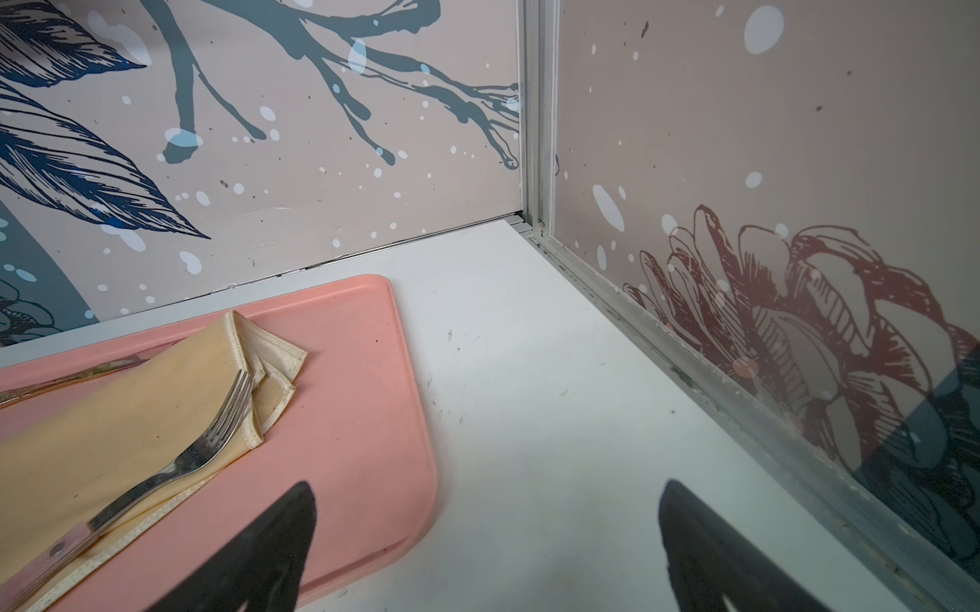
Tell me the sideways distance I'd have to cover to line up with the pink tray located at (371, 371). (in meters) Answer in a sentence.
Compared with the fingertips, the pink tray located at (371, 371) sits off to the side by 0.095 meters left.
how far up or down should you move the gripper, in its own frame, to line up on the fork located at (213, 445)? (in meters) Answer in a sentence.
The TCP, moving up or down in the gripper frame to center on the fork located at (213, 445), needs to go 0.091 meters down.
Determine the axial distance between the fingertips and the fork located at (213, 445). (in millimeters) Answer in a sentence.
Along the tool axis, the fork located at (213, 445) sits beyond the tool tip by 99 millimeters.
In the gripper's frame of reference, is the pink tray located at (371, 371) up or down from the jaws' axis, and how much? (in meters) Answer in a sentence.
In the gripper's frame, the vertical correction needed to align with the pink tray located at (371, 371) is 0.082 meters down.
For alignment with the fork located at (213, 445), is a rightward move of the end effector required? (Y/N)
N.
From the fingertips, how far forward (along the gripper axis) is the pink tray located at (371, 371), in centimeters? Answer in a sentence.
For the fingertips to be even with the pink tray located at (371, 371), the arm must advance 16.2 centimeters.
